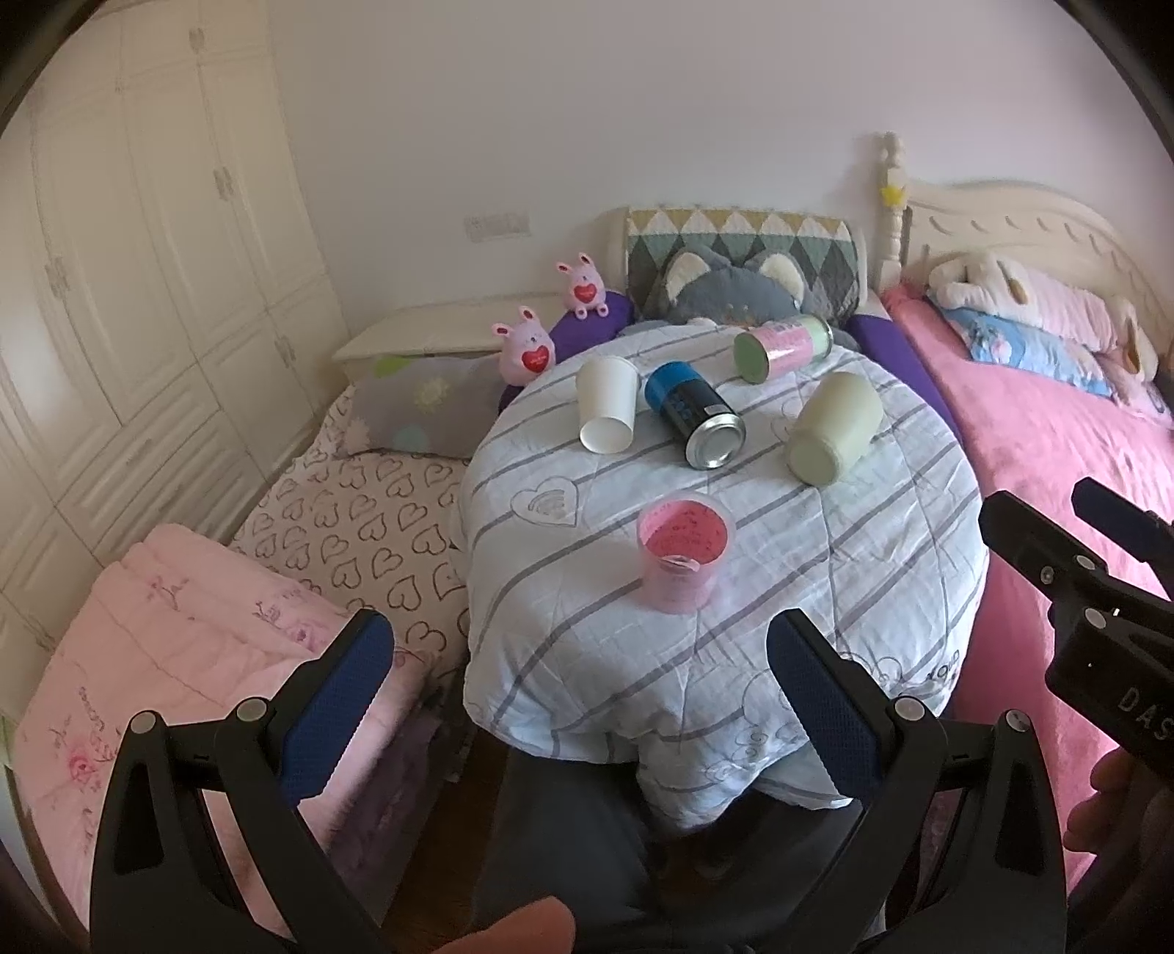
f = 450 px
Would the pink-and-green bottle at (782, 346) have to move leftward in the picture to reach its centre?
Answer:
yes
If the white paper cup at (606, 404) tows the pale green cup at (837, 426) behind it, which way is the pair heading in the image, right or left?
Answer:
left
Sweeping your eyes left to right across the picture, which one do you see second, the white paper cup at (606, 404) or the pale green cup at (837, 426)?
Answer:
the pale green cup
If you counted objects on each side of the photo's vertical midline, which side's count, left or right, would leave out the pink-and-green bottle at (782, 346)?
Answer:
left
